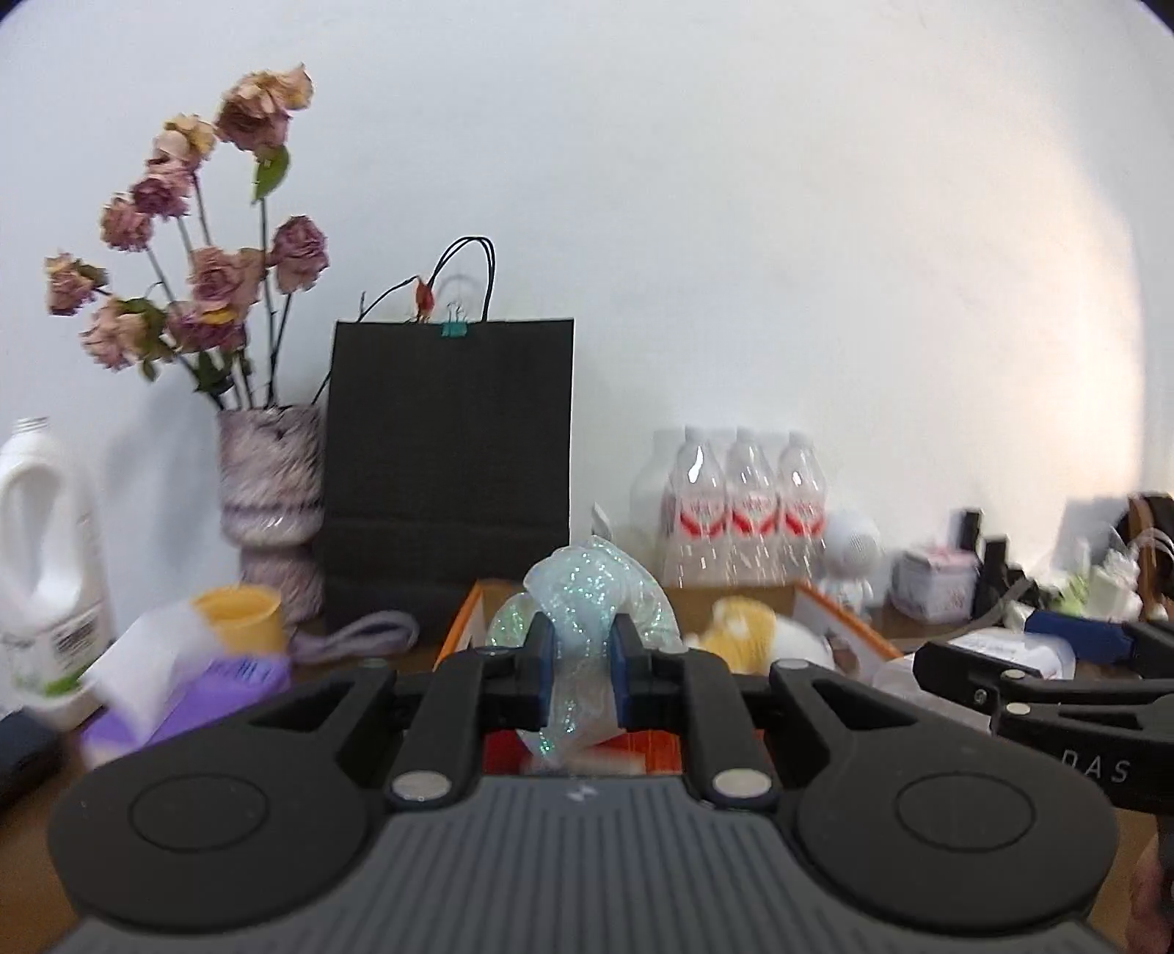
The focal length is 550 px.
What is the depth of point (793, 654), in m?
0.415
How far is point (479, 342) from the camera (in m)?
0.519
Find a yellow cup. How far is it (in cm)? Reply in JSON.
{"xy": [263, 627], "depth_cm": 37.9}
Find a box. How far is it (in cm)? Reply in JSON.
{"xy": [862, 650], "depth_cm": 40.0}
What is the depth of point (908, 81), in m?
0.572
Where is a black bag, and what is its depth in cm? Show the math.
Location: (446, 435)
Endpoints: (441, 638), (448, 336)
Apparent span = √((448 − 441)² + (638 − 336)²) = 302 px
Physical span ≈ 30.5 cm
Distance from the camera = focal length × physical span / apparent span = 550 × 30.5 / 302 = 55.5 cm
